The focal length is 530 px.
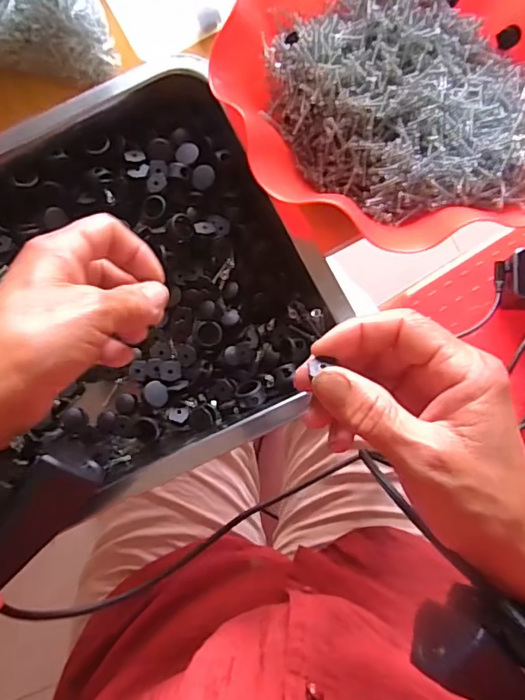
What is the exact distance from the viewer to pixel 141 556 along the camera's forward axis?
44.9 centimetres

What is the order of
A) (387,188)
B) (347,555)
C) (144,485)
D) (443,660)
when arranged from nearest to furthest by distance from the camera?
(443,660) < (144,485) < (387,188) < (347,555)

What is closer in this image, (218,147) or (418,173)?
(418,173)

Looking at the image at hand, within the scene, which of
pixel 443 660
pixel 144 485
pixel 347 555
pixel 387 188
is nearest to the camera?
pixel 443 660

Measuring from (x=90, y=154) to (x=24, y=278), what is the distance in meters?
0.15

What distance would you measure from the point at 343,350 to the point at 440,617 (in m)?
0.13

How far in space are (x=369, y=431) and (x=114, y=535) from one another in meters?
0.34

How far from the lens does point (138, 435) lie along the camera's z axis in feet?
1.09

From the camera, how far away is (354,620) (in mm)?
350

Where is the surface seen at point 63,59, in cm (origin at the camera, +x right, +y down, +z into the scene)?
(-13.8, -19.9, 36.4)

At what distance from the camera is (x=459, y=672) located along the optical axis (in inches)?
8.92

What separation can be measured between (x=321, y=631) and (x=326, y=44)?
1.168ft

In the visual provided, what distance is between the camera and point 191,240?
0.34 m

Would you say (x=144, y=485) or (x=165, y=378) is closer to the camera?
(x=144, y=485)

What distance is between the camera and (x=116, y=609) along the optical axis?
0.43 metres

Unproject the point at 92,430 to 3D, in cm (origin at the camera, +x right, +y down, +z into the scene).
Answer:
(-10.9, 5.2, 33.2)

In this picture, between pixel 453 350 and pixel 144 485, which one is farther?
pixel 144 485

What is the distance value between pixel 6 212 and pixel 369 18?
0.858ft

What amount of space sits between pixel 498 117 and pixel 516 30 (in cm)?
8.2

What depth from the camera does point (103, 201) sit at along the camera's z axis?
347 mm

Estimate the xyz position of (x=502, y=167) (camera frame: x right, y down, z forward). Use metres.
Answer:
(0.135, -0.103, 0.312)

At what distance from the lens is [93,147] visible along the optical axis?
1.132 ft

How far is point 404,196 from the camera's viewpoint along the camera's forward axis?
325mm
